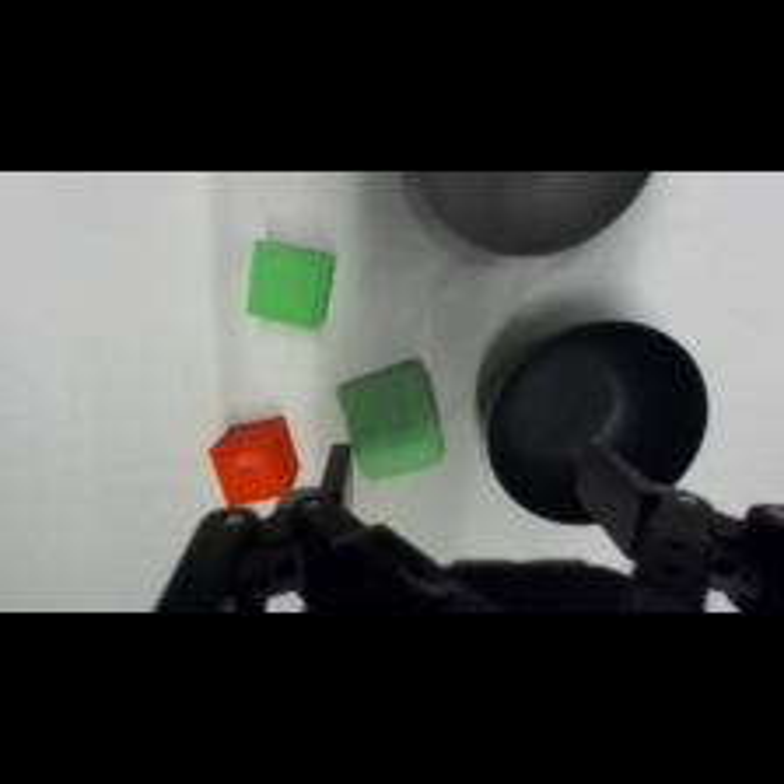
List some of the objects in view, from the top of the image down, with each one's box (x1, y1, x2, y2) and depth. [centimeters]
- black bowl: [420, 172, 651, 256], 34.5 cm
- green cube: [248, 242, 336, 329], 31.4 cm
- black bowl: [486, 322, 707, 525], 38.2 cm
- green cube: [340, 360, 444, 480], 36.0 cm
- red cube: [210, 416, 301, 508], 35.6 cm

